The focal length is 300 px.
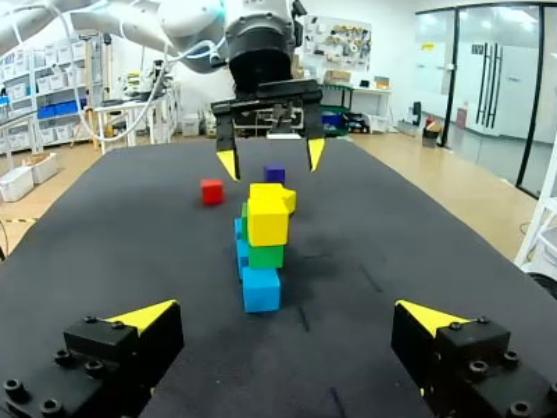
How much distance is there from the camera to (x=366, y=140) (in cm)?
390.1

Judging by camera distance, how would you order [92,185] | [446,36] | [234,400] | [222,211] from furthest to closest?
[446,36]
[92,185]
[222,211]
[234,400]

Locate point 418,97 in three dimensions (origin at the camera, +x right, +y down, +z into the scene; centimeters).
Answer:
(242.3, -194.6, 444.7)

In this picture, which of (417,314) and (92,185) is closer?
(417,314)

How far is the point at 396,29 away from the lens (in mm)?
3971

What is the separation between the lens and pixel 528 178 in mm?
2516

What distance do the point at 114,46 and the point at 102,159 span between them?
4192 millimetres

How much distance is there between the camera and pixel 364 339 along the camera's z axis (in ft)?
0.718

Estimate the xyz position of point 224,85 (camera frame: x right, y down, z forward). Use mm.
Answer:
(-817, -1811, 4011)

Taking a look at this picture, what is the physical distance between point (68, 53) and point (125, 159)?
4330 millimetres

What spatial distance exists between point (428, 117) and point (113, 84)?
16.713 ft

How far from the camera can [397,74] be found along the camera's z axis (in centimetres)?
434.6

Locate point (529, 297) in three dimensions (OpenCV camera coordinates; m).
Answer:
(0.286, 0.106, 0.234)

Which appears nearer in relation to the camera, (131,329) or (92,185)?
(131,329)

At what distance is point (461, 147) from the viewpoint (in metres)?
3.631

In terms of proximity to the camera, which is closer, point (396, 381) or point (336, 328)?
point (396, 381)

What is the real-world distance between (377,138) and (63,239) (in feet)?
14.155

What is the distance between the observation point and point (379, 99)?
14.788 ft

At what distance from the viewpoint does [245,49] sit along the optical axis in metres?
0.275

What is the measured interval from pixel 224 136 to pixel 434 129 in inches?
177.19

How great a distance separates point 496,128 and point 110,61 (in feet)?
18.108

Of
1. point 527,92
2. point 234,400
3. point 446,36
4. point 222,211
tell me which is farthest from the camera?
point 446,36

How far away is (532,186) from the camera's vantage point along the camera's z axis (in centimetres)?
246.3
